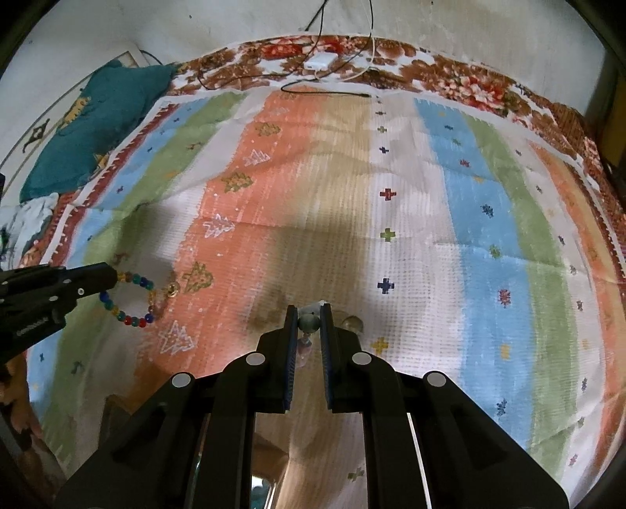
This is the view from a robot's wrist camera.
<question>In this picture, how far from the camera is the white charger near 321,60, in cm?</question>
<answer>53.4 centimeters</answer>
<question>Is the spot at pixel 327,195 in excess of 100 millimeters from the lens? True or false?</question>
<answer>true</answer>
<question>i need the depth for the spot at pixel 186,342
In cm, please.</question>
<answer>19.9 centimeters</answer>
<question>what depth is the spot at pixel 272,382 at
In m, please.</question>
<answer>0.071 meters</answer>
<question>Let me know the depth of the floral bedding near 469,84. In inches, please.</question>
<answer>18.0 inches</answer>
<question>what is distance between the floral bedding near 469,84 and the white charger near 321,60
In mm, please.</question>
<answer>452 millimeters</answer>
